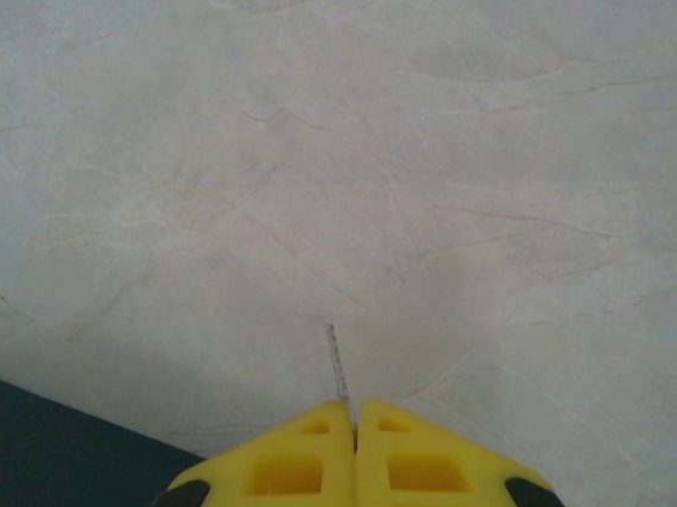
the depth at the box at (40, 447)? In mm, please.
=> 161
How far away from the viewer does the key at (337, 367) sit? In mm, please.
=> 157
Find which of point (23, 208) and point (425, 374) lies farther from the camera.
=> point (23, 208)
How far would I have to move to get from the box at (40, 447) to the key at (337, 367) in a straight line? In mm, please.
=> 105
